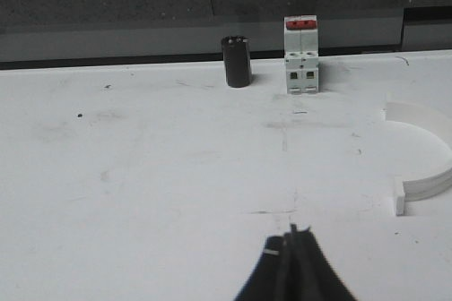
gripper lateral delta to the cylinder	Left 0.059 metres.
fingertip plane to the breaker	0.370 metres.
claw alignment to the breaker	Right 0.012 metres, then up 0.020 metres.
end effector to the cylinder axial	0.385 metres.
